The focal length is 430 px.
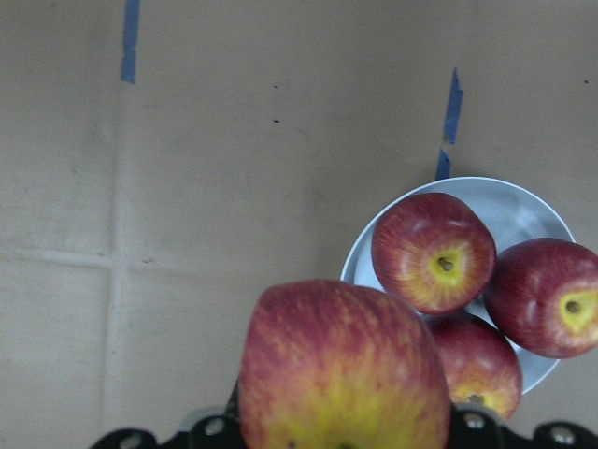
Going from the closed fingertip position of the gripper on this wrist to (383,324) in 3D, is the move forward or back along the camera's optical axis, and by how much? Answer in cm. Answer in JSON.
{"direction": "back", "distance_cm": 4.9}

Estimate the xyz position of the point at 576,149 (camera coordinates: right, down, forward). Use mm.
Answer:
(206, -56, 323)

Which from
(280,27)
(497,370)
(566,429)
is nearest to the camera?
(566,429)

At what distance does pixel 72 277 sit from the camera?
33.2 cm

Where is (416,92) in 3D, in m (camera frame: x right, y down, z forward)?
(0.083, -0.096, 0.314)

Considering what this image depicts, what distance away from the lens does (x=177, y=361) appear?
345 millimetres

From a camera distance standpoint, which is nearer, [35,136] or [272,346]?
[272,346]

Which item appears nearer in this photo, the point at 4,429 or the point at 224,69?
the point at 224,69

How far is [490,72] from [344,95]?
0.349ft

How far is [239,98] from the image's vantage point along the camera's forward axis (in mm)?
312

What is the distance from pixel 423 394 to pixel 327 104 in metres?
0.25

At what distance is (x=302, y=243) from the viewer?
13.02 inches

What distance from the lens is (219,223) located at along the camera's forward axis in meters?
0.33

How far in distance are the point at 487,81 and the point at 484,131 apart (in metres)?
0.04

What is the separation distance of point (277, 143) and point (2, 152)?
0.20 meters

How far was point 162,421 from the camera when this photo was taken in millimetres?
353

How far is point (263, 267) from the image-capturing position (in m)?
0.33

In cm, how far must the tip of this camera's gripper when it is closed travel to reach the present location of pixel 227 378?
21.1

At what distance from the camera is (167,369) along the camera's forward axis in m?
0.35

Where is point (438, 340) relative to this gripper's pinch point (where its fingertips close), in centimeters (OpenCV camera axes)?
(8.1, 2.1, 13.2)

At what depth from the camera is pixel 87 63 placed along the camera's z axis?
1.005 ft

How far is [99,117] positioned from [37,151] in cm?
5.2

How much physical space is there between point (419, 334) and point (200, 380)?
0.902 ft

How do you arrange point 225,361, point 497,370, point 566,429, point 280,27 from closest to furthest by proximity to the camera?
point 566,429, point 497,370, point 280,27, point 225,361

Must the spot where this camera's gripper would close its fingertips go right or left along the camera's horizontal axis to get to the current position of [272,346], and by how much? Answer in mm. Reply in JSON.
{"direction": "left", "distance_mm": 19}

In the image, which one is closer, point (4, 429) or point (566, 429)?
point (566, 429)

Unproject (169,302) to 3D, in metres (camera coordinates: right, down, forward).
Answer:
(-0.102, 0.060, 0.337)
